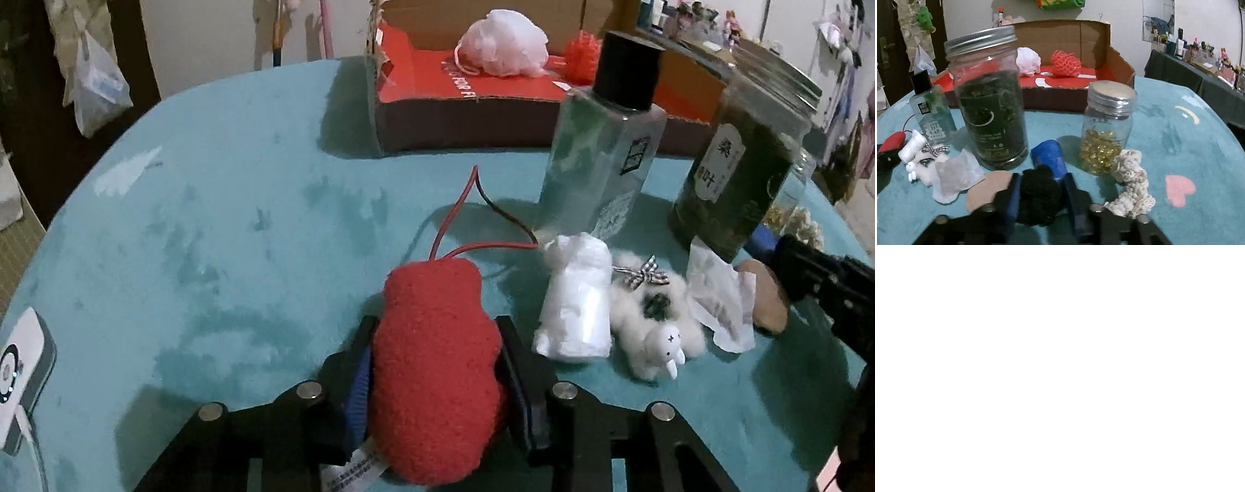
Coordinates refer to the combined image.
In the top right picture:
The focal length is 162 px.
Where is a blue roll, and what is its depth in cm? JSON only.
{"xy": [1050, 160], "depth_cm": 14.2}
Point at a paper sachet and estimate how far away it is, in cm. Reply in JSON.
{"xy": [957, 178], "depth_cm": 13.7}
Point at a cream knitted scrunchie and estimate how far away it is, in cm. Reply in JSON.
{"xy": [1130, 183], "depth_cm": 10.1}
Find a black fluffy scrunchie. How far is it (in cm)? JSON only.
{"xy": [1040, 195], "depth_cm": 10.2}
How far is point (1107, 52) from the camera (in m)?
0.350
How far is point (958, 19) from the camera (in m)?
1.050
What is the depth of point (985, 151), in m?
0.140
